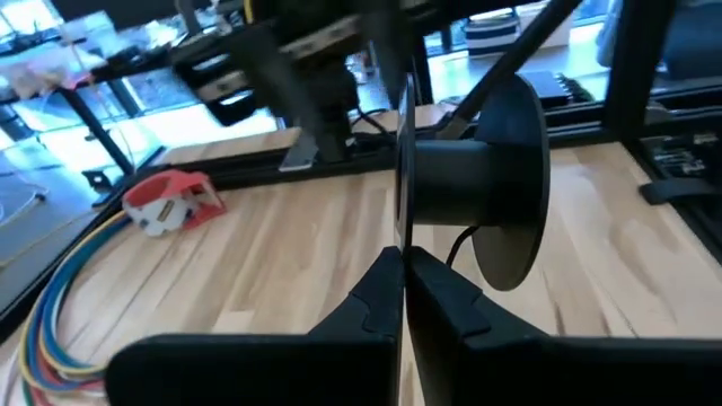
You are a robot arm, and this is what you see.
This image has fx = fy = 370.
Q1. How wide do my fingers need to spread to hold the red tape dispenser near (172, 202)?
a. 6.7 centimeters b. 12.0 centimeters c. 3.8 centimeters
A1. b. 12.0 centimeters

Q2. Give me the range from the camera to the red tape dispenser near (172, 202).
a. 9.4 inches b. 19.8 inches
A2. b. 19.8 inches

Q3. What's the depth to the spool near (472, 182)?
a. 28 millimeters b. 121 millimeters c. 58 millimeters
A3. b. 121 millimeters

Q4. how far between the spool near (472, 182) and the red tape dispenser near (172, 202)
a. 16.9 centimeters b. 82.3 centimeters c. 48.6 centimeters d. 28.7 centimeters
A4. c. 48.6 centimeters

